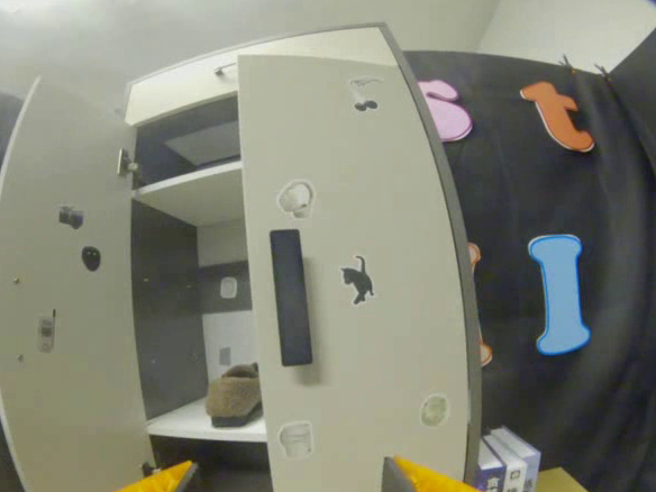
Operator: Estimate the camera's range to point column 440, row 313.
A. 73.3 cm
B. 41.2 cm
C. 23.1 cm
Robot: B.
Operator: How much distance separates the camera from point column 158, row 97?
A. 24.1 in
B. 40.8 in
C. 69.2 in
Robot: A.
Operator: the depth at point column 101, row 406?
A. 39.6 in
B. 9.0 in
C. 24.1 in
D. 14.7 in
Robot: D.
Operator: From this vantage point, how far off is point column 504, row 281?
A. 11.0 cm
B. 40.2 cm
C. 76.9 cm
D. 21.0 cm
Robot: C.
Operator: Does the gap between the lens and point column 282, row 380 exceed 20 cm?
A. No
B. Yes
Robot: B.
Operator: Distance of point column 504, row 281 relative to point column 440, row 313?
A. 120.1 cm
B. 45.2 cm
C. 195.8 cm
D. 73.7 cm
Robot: B.
